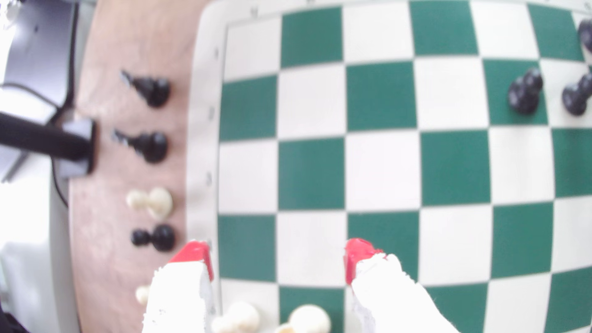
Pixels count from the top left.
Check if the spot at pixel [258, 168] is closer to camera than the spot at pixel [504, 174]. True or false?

False

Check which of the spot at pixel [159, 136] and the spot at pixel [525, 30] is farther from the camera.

The spot at pixel [159, 136]

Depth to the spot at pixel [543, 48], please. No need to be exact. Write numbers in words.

Sixteen centimetres

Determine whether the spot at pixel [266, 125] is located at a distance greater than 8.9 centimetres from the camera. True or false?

True

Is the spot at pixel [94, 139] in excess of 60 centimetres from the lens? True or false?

False

